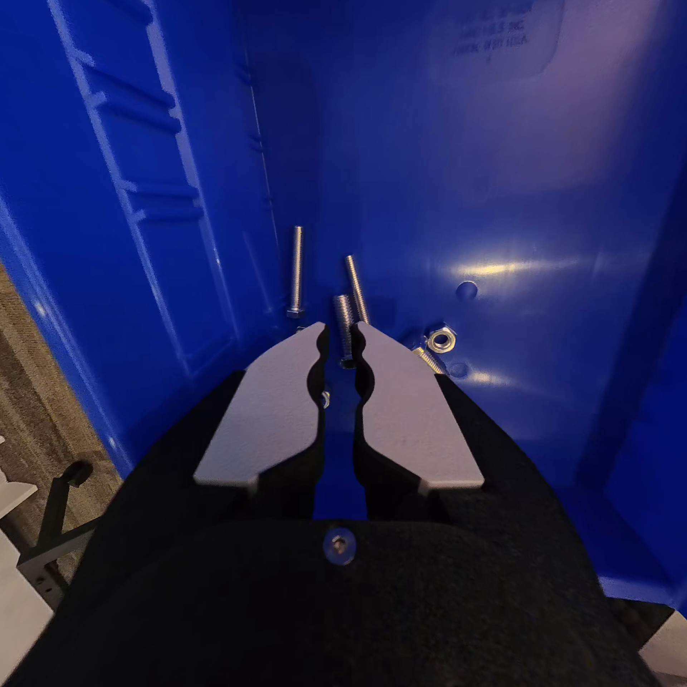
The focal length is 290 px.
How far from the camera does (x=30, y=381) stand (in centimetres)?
128.7

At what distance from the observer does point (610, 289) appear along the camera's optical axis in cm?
13.1

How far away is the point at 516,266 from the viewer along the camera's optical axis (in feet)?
0.43

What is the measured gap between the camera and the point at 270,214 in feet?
0.45

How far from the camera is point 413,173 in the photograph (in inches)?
4.85

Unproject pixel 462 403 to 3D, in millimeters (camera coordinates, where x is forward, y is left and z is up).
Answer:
(85, -35, -18)

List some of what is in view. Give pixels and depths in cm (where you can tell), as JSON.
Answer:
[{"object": "short bolt", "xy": [427, 359]}, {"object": "long thin bolt", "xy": [296, 275], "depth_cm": 14.2}, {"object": "thick bolt", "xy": [344, 323]}, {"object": "large nut", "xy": [439, 339], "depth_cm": 15.2}, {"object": "blue bin", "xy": [483, 186], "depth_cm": 12.1}, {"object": "small nut", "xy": [325, 398]}]

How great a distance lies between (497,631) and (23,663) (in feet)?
0.22

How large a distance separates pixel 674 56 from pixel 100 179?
18.1 cm

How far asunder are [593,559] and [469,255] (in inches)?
6.59

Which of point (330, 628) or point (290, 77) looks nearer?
point (330, 628)

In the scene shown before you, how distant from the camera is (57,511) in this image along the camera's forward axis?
46.70 inches

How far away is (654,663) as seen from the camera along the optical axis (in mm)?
247

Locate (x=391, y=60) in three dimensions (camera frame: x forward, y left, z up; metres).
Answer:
(0.109, -0.018, 0.107)

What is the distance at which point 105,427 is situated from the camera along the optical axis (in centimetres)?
6.9

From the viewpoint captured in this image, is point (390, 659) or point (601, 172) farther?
point (601, 172)

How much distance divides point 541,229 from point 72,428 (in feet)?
6.30

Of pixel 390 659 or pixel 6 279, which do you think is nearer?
pixel 390 659
